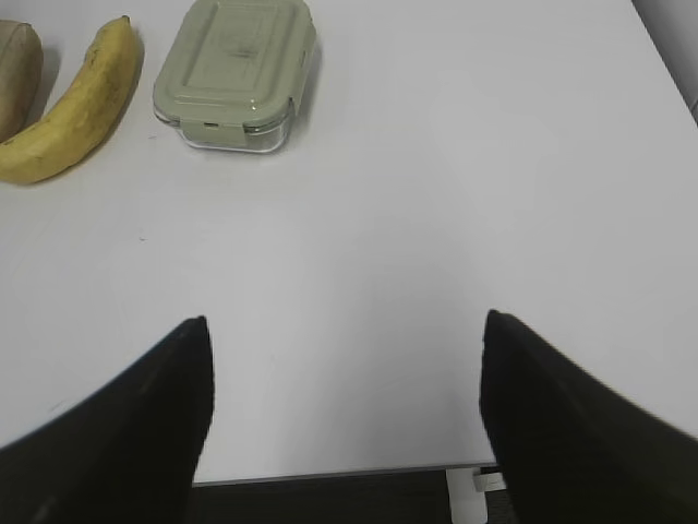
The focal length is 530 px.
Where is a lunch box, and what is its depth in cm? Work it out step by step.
Pixel: (236, 71)
Endpoints: (163, 66), (306, 79)
Apparent size = √((306 − 163)² + (79 − 66)²) = 144 px
Actual size ≈ 10.6 cm
Distance from the camera = focal length × actual size ÷ apparent size = 530 × 10.6 ÷ 144 = 39.0 cm
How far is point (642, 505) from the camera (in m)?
0.061
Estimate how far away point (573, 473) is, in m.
0.079
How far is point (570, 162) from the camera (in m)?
0.410
